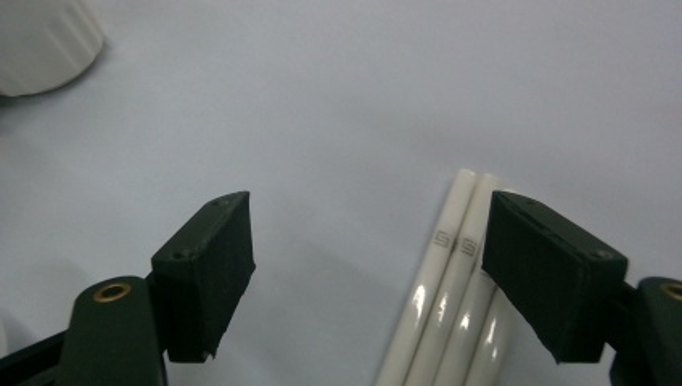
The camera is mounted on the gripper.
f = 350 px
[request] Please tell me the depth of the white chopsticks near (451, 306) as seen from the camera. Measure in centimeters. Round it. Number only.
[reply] 10
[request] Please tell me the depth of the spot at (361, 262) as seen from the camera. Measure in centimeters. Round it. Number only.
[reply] 12
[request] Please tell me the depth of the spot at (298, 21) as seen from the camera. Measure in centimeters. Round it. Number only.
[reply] 18
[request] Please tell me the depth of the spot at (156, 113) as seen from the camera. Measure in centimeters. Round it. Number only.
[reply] 16
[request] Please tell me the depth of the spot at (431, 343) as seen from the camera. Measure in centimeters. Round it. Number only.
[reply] 10
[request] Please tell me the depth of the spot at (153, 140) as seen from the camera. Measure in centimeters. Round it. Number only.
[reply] 15
